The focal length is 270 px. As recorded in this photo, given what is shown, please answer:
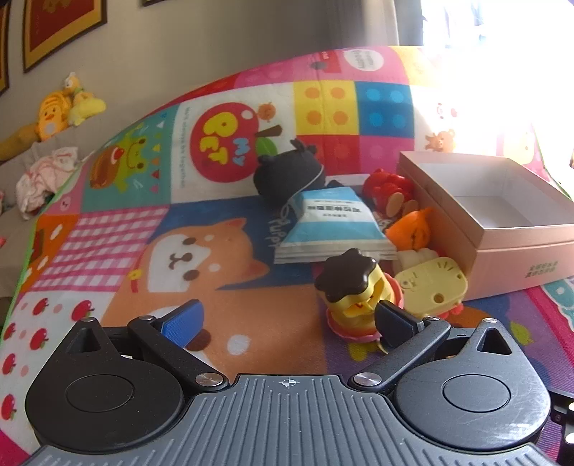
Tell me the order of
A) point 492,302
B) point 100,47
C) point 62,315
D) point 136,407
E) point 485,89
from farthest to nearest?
point 100,47
point 485,89
point 62,315
point 492,302
point 136,407

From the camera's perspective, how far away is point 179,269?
25.5 cm

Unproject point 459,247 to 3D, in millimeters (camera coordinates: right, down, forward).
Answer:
(133, 8, 177)

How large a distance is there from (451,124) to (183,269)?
47.2 centimetres

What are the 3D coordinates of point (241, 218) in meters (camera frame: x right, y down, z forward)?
(-0.057, -0.023, 0.333)

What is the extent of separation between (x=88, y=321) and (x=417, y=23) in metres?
1.209

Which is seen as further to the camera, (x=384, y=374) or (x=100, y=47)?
(x=100, y=47)

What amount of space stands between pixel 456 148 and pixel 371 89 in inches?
7.29

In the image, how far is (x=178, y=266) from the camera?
258 millimetres

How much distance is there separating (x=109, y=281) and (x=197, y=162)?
0.225m

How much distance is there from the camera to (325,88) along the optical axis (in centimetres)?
37.6

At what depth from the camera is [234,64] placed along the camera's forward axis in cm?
100.7

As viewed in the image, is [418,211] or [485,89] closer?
[418,211]

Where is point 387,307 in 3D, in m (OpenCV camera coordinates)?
(0.048, 0.034, 0.119)

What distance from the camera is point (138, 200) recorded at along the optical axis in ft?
1.266

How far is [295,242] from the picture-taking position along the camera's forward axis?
0.740ft

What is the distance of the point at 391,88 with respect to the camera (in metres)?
0.371

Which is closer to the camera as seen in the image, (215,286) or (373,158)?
(215,286)

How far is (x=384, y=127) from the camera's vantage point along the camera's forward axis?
38.3cm

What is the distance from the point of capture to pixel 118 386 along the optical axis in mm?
50

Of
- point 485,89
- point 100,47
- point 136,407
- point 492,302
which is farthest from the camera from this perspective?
point 100,47

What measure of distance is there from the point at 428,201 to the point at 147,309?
0.277 m

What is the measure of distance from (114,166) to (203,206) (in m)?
0.200
